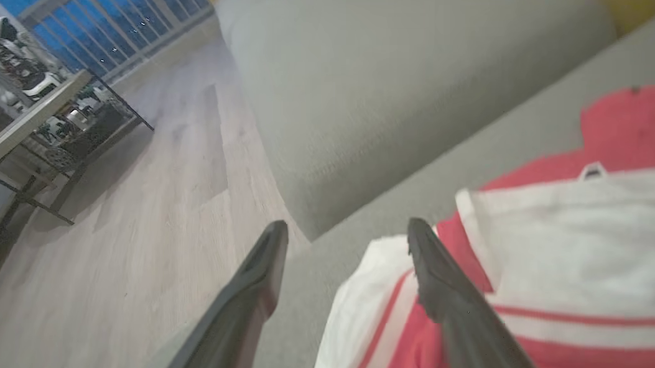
Is the surface at column 218, row 95 or the surface at column 398, row 123 the nearer one?
surface at column 398, row 123

Camera-to-surface at column 345, row 193 range, in centimeters? Digits only.
42.8

Is the surface at column 92, row 57 at a shallower depth than the surface at column 476, row 65?
No.

In terms of depth, which comes first from the camera: the surface at column 155, row 118 or the surface at column 69, row 367?
surface at column 69, row 367

Roughly how far is the surface at column 218, row 95 from the surface at column 476, row 65 in the actual scene, in centimeters? Digits only.
155.5

